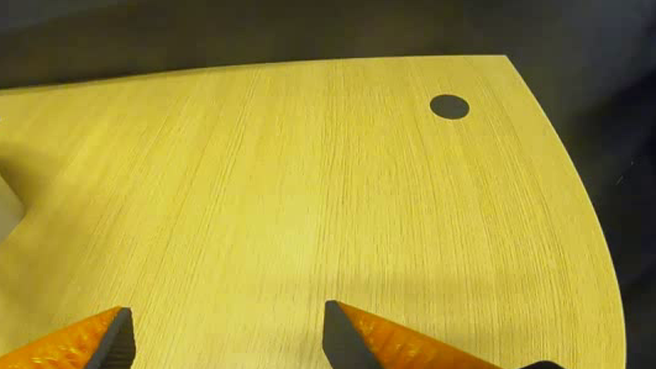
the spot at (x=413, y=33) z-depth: 23.0 inches.
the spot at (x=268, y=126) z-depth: 20.9 inches.
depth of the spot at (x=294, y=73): 24.5 inches.
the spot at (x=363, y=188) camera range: 17.7 inches.
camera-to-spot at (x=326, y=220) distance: 16.5 inches.
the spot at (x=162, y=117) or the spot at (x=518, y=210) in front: The spot at (x=518, y=210).
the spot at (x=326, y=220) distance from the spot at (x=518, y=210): 8.6 inches.
